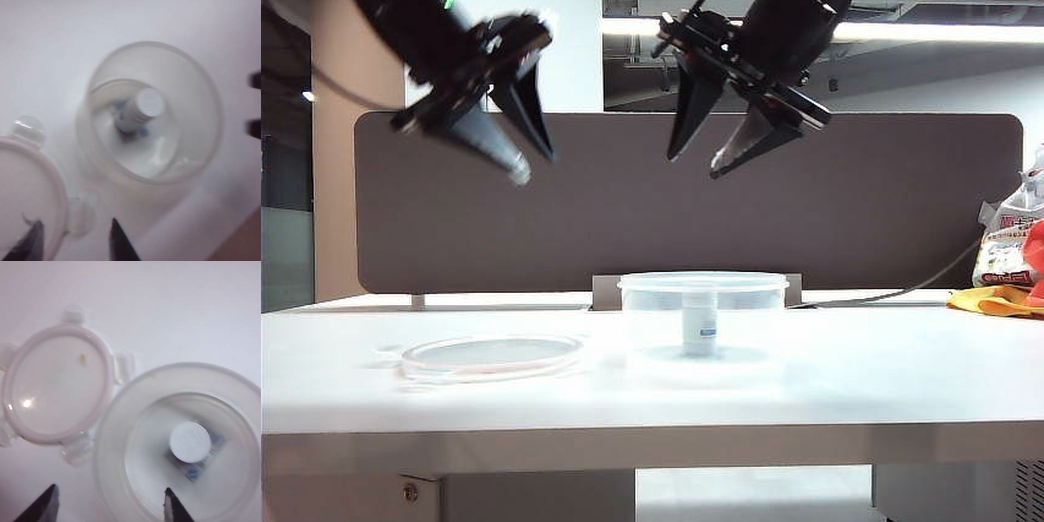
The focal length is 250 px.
Query: Are the gripper and the box @ x=150, y=114 aligned to within 4 centimeters?
Result: No
Query: If you want to line up with the bottle @ x=140, y=110, is it a left or a right move?
Result: Right
Query: Tell me how much farther the gripper must advance to line up with the bottle @ x=140, y=110.
Result: 17.0 centimeters
Query: In the direction the fingers point, how far is the box @ x=150, y=114 ahead of the jaws?
Result: 16.7 centimeters
